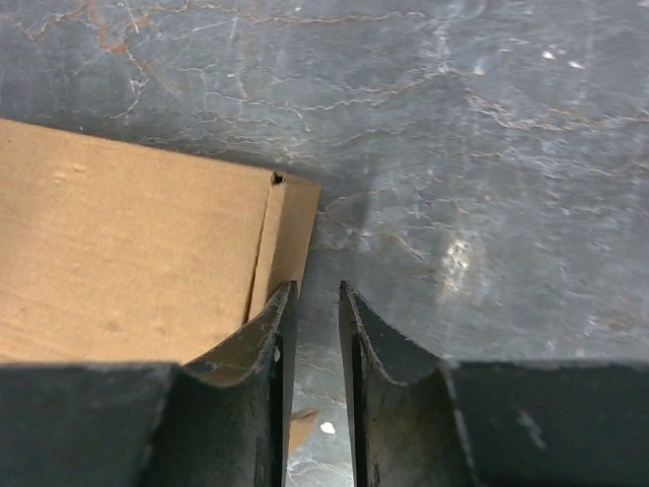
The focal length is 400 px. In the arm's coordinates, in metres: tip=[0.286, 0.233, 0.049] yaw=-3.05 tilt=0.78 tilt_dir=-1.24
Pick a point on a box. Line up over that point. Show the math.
Box: at (140, 253)
Going straight down, the gripper lands at: (336, 272)
Gap right in the image ≈ -0.062 m
Gap up in the image ≈ 0.017 m
Image right, in the arm's axes = (cos(yaw), sin(yaw)) = (cos(-3.05), sin(-3.05)) = (-0.996, -0.091)
Image up, in the arm's axes = (-sin(yaw), cos(yaw)) = (0.091, -0.996)
Move = gap right × image right + gap up × image up = -0.062 × (-0.996, -0.091) + 0.017 × (0.091, -0.996) = (0.063, -0.011) m
Goal = tip + move = (0.286, 0.233) + (0.063, -0.011) = (0.349, 0.222) m
Length of the move = √(0.063² + (-0.011)²) = 0.064 m
Lined up already (within 0.02 m)? 0.064 ≥ 0.02, so no
